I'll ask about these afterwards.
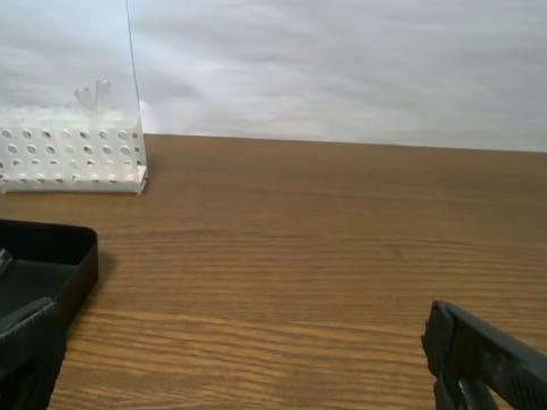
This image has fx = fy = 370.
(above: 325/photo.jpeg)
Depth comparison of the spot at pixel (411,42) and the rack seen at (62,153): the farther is the spot at pixel (411,42).
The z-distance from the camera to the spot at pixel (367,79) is 57.9 cm.
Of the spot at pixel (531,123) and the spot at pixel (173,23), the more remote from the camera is the spot at pixel (531,123).
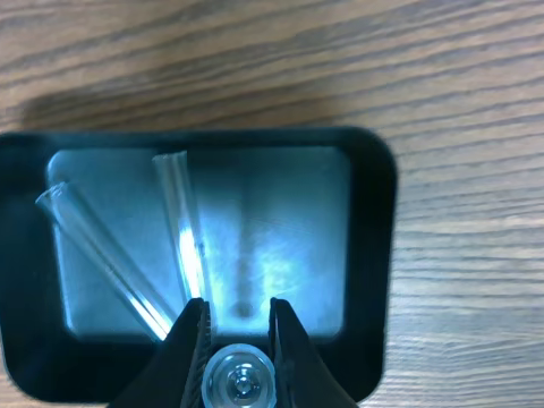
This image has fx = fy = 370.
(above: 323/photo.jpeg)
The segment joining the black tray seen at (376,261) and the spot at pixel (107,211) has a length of 14.4 cm.
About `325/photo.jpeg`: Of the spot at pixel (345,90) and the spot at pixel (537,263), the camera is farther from the spot at pixel (345,90).
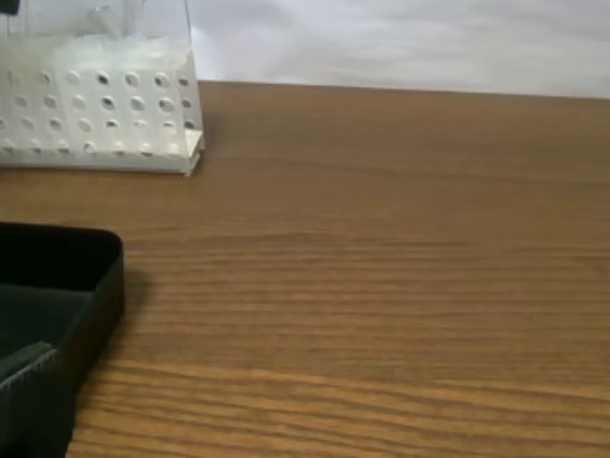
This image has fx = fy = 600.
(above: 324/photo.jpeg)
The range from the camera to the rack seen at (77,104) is 46.2 cm.
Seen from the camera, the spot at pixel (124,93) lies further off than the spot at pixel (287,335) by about 11.7 cm.
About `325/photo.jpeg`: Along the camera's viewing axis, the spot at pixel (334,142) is 62.9 cm out.
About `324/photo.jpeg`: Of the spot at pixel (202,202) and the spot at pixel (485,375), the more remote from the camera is the spot at pixel (202,202).
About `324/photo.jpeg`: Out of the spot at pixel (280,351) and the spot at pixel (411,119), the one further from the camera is the spot at pixel (411,119).
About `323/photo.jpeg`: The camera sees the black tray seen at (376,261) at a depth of 18.2 cm.
